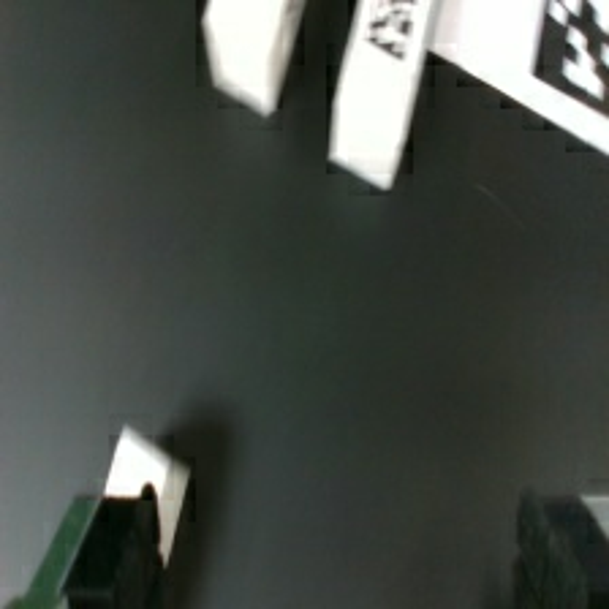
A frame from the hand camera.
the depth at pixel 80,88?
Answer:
22.3 centimeters.
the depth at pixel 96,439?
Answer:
19.5 centimeters.
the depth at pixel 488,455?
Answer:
19.5 centimeters.
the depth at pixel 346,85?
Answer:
19.0 centimeters.
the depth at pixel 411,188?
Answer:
21.5 centimeters.
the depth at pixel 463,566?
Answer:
18.7 centimeters.
